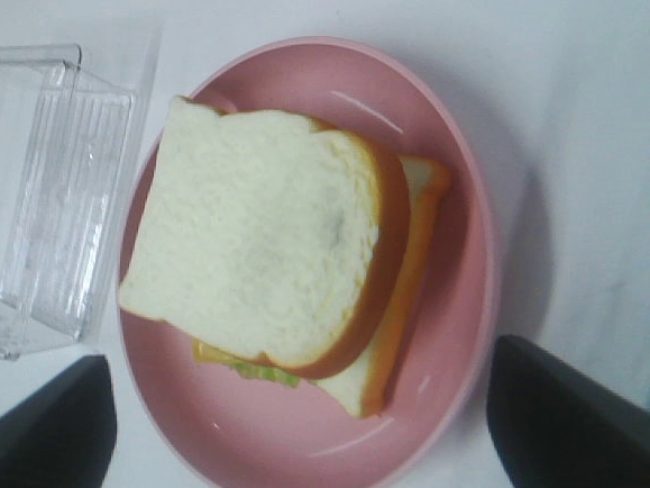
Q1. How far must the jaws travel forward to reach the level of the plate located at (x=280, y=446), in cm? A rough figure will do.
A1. 11 cm or so.

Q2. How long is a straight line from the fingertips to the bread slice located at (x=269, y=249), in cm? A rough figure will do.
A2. It measures 10 cm.

